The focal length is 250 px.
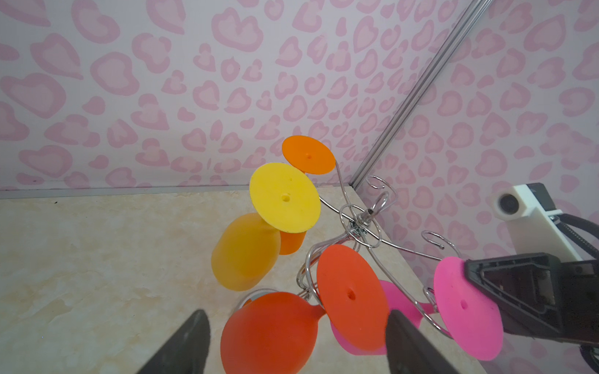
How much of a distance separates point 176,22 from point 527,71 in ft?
2.617

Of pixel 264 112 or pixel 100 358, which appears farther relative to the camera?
pixel 264 112

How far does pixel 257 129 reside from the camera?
2.101ft

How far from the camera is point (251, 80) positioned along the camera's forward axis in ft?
1.801

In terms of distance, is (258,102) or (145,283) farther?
(258,102)

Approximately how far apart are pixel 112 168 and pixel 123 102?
6.18 inches

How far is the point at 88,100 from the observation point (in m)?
0.431

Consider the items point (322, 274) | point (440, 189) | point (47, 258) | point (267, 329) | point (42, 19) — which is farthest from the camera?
point (440, 189)

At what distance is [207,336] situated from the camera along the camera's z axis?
9.2cm

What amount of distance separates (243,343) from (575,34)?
2.820 ft

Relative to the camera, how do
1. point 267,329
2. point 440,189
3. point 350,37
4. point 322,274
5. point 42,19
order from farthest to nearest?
point 440,189, point 350,37, point 42,19, point 267,329, point 322,274

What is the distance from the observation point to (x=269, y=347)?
8.68 inches

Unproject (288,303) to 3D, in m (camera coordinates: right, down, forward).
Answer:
(-0.011, 0.104, 0.235)

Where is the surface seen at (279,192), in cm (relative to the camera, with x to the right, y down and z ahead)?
(-2.1, 0.5, 23.8)

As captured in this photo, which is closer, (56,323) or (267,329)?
(267,329)

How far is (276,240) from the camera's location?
304 mm

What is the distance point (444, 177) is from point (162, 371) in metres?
0.860

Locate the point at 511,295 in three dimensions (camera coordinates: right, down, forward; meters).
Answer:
(0.187, 0.090, 0.221)

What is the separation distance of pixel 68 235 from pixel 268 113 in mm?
467

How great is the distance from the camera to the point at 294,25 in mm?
513

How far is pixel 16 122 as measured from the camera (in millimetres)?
405

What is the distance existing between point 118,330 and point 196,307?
0.116 meters

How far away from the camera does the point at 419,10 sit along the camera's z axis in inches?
24.46
